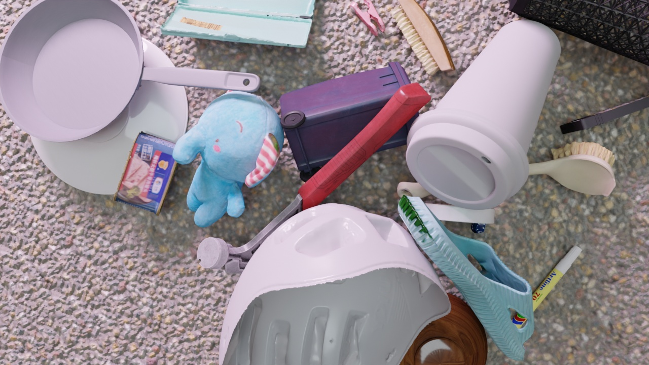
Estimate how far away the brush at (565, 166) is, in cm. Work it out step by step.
Opposite edges: (398, 185), (615, 181)
Real span across the line of sight: about 27.1 cm
Span in pixels = sqrt((615 - 398)^2 + (185 - 181)^2) = 217 px
Focal length: about 470 px
Depth = focal length * real span / span in pixels = 470 * 27.1 / 217 = 58.7 cm
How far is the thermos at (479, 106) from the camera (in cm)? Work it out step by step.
Opposite edges: (558, 39), (422, 186)
Real span across the line of sight: about 23.0 cm
Span in pixels = sqrt((558 - 422)^2 + (186 - 39)^2) = 200 px
Depth = focal length * real span / span in pixels = 470 * 23.0 / 200 = 54.0 cm
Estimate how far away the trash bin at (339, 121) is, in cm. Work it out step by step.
Opposite edges: (281, 126), (409, 80)
Real span across the line of sight: about 16.8 cm
Span in pixels = sqrt((409 - 281)^2 + (126 - 80)^2) = 136 px
Depth = focal length * real span / span in pixels = 470 * 16.8 / 136 = 58.1 cm
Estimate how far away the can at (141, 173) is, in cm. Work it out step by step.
Opposite edges: (162, 138), (136, 207)
Real span across the line of sight: about 9.6 cm
Span in pixels = sqrt((162 - 136)^2 + (207 - 138)^2) = 74 px
Depth = focal length * real span / span in pixels = 470 * 9.6 / 74 = 61.0 cm
